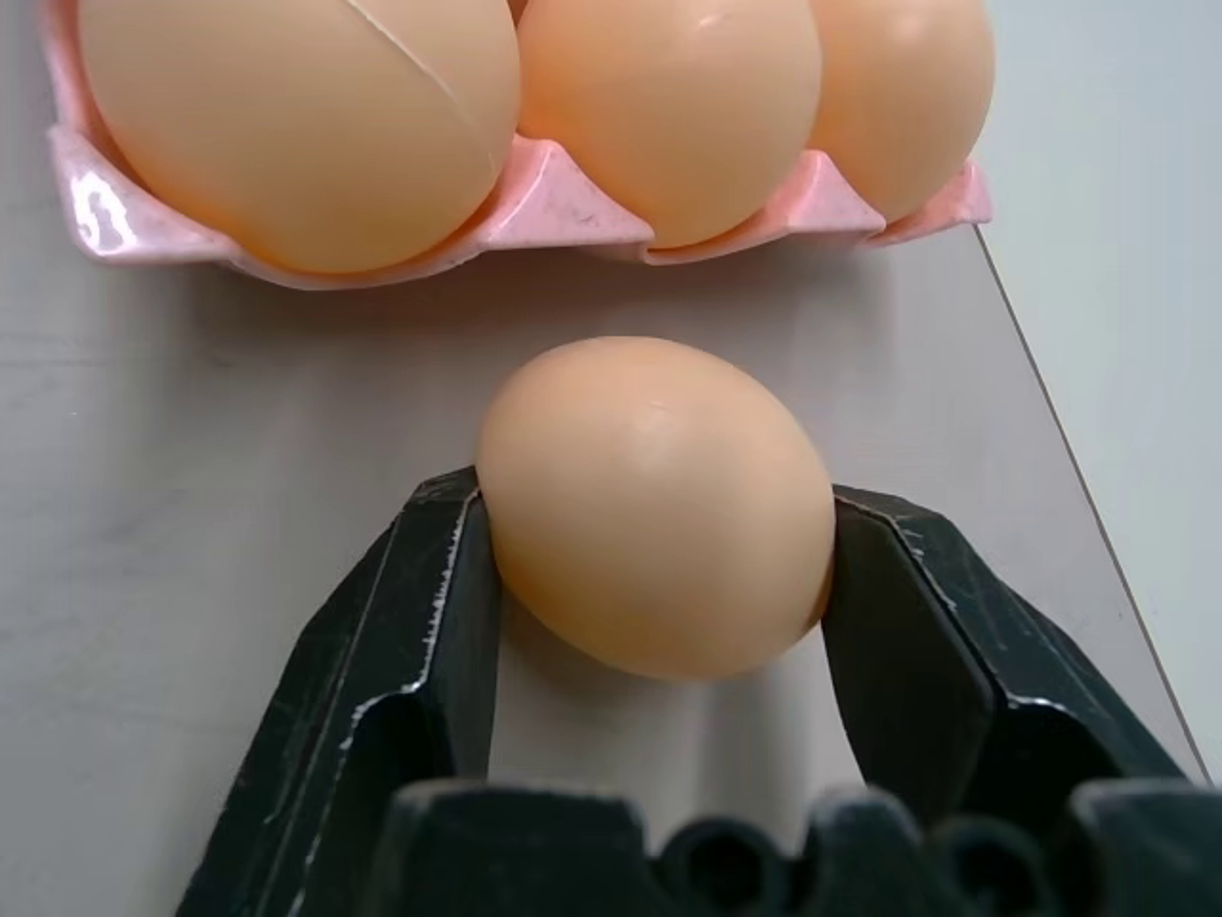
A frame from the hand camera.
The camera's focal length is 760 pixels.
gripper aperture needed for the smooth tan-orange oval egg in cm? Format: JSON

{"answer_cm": 3.9}

